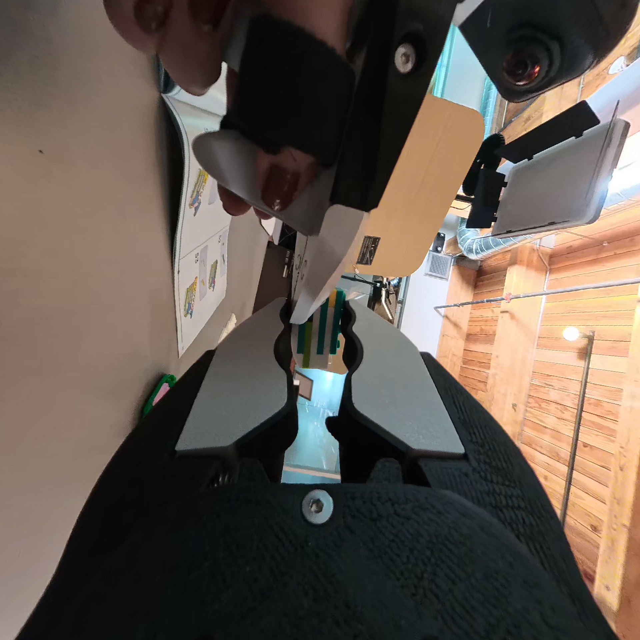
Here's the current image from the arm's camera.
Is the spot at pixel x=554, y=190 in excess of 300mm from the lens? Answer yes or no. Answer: yes
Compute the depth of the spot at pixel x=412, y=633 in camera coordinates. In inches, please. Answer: Around 1.5in.
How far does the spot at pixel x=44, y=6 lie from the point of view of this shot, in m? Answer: About 0.085m.
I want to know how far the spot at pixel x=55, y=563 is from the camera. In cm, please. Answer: Close to 14.3cm.
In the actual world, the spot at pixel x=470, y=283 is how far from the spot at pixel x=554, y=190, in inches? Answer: Straight line: 159.1in.
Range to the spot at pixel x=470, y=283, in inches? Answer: I'd estimate 167.1in.
